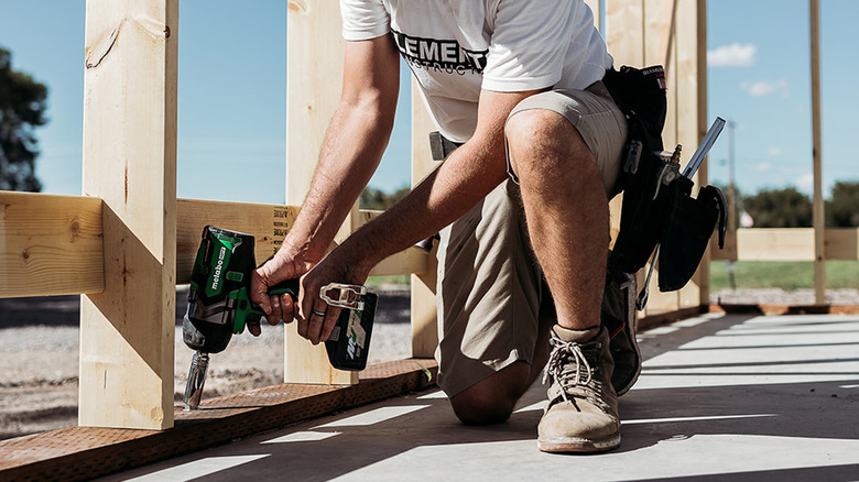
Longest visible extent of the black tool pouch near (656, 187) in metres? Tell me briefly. I'd put the black tool pouch near (656, 187) at 0.36m.
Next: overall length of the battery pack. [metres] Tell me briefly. I'd say 0.12m.
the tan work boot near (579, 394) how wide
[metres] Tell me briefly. 0.10m, roughly.
